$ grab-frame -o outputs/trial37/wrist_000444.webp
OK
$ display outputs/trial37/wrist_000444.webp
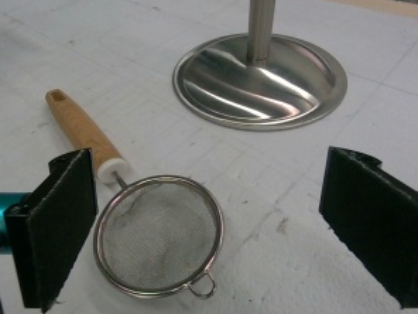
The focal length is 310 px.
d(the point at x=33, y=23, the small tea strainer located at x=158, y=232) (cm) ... 36.5
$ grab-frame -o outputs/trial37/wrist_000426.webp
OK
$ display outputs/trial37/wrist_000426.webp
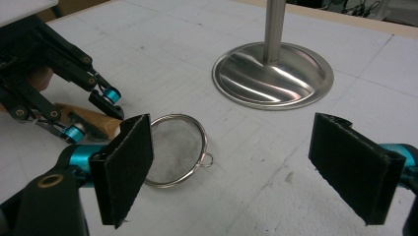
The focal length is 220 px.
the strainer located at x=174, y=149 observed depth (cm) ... 20.4
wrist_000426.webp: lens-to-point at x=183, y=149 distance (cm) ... 20.4
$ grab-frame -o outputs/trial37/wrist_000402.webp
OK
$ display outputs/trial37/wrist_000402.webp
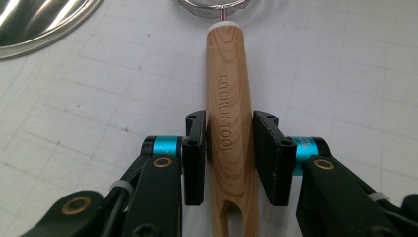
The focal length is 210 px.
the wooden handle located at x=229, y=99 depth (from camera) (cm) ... 9.4
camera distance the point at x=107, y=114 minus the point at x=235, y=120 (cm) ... 3.8
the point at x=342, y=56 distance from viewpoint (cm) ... 12.9
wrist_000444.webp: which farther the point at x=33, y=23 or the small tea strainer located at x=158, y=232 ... point at x=33, y=23
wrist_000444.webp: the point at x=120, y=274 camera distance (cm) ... 15.9
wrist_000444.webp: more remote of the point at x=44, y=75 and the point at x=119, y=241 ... point at x=44, y=75
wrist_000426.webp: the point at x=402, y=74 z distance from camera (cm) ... 24.2
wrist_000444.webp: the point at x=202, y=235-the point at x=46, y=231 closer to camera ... point at x=46, y=231
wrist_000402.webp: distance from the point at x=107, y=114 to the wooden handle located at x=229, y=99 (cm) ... 7.8
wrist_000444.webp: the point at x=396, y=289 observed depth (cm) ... 7.6
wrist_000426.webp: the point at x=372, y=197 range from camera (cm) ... 6.4
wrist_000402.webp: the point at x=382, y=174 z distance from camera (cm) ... 10.2
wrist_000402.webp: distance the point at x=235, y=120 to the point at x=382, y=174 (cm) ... 7.8
